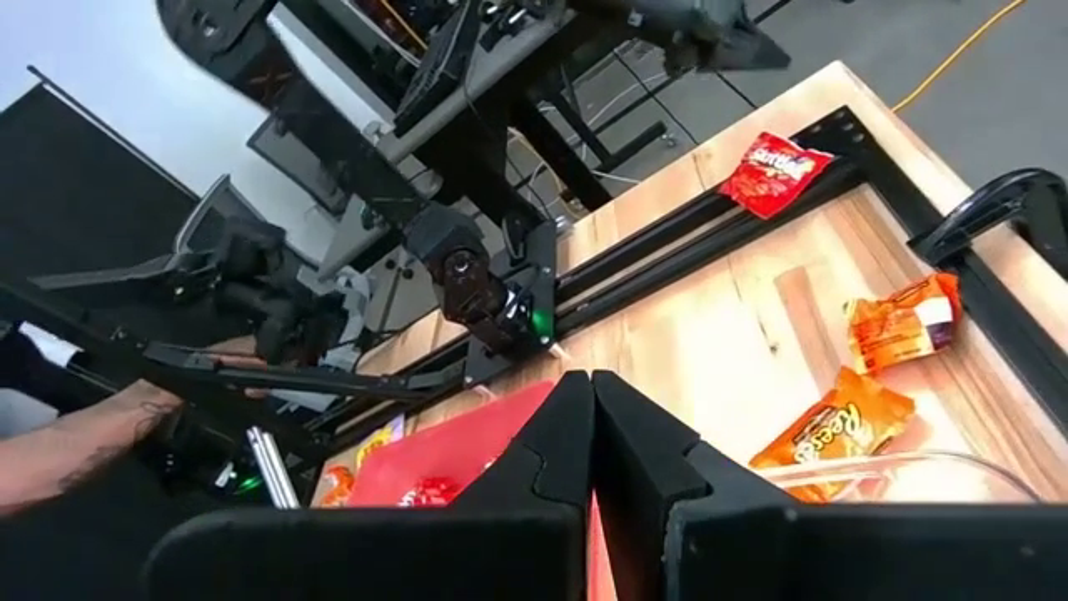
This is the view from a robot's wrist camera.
**If a grayscale depth render shows close things white and distant things black, which would be blacker, the shiny red candy packet at (780,167) or the orange packet at (903,324)? Return JSON.**
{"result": "the shiny red candy packet"}

**Once the picture is rotated 180 degrees, which would have the larger top-origin y pixel value, the orange packet at (903,324) or the shiny red candy packet at (780,167)? Return JSON.**
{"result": "the shiny red candy packet"}

